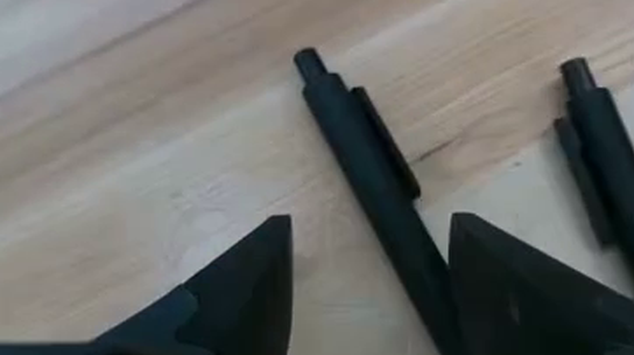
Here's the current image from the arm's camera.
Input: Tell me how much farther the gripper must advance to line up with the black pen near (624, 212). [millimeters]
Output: About 14 millimeters.
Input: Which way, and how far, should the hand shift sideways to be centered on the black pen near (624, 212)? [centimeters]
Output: 5.5 centimeters right, roughly.
